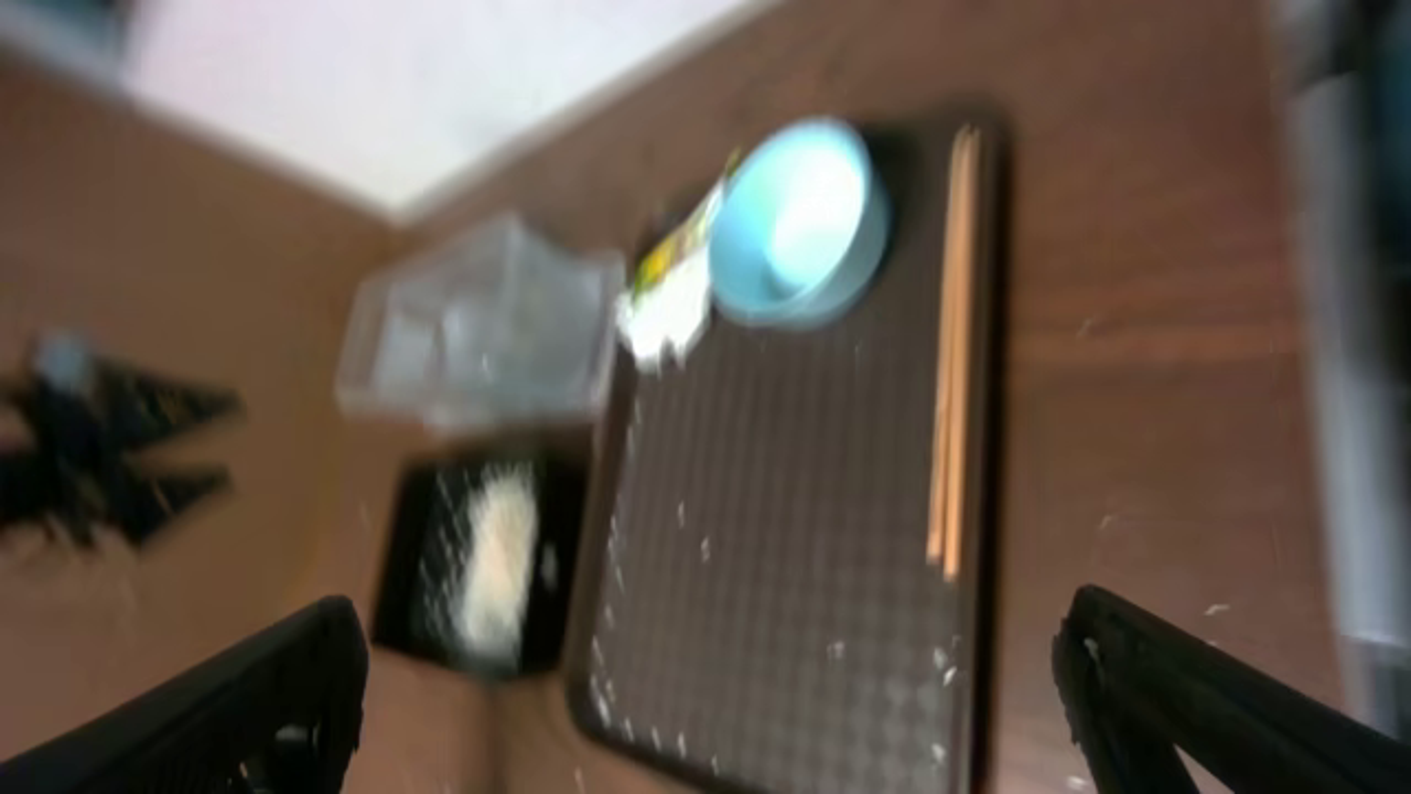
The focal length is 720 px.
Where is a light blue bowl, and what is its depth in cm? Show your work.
Location: (805, 210)
Edges: (800, 122), (800, 325)
Span in the image = 325 − 122 = 203 px
Physical span ≈ 12.4 cm
Depth = focal length × physical span / span in the image = 720 × 12.4 / 203 = 44.0 cm
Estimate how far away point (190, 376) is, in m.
0.906
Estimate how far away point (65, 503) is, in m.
0.435
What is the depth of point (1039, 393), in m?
0.341
